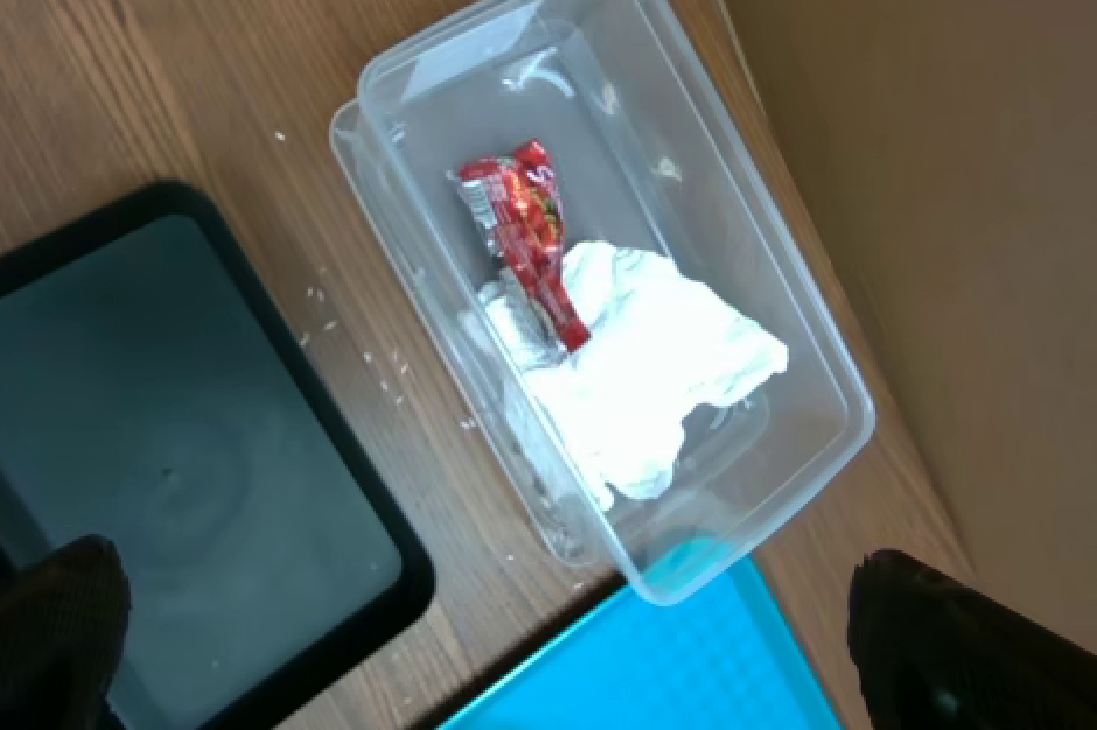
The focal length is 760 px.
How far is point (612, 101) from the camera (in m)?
0.50
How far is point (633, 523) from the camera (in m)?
0.49
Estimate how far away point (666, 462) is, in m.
0.49
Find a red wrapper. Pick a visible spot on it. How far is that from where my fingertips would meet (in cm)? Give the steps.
Where the fingertips would meet: at (486, 581), depth ≈ 9.5 cm
Red wrapper: at (507, 185), depth ≈ 46.5 cm
Ahead = object depth − fingertip depth = 46.5 − 9.5 = 37.0 cm
Right of the fingertips ≈ 0.9 cm
Down from the fingertips ≈ -11.2 cm
Total distance = √(ahead² + right² + down²) = √(37.0² + 0.9² + (-11.2)²) = 38.7 cm
